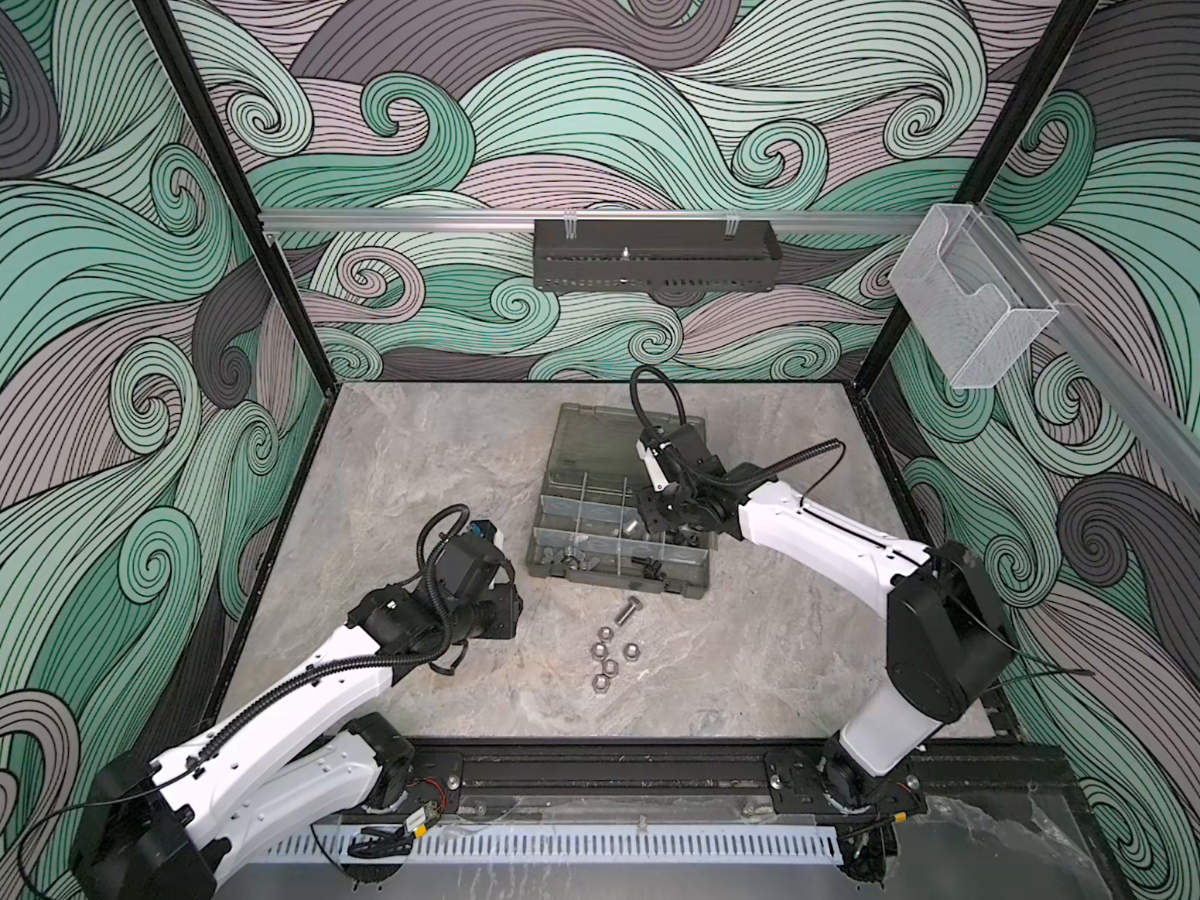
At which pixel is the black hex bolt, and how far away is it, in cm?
(653, 569), 93.9 cm
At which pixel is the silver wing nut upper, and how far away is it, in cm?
(575, 559), 95.4 cm
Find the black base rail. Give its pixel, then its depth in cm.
(802, 771), 75.1 cm
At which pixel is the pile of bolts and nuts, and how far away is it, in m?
(601, 684), 0.835 m
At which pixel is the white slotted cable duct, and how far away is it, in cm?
(535, 843), 71.4 cm
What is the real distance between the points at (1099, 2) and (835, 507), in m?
0.782
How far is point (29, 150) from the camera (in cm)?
58.4
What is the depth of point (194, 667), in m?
0.841
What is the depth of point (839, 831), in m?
0.722
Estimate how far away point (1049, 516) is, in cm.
80.3
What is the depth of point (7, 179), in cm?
56.5
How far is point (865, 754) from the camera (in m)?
0.622
